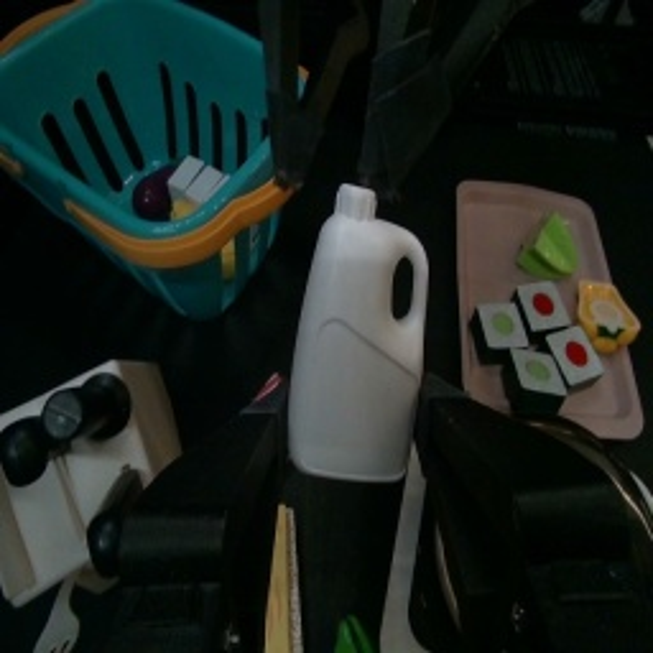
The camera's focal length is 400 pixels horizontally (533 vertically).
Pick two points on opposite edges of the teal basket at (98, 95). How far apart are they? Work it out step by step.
Real size ≈ 15.9 cm
Opposite edges: (75, 223), (234, 27)
Size in pixels = √((234 - 75)² + (223 - 27)²) = 252 px
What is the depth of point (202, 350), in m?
0.31
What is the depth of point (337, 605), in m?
0.24
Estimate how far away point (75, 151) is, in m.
0.32
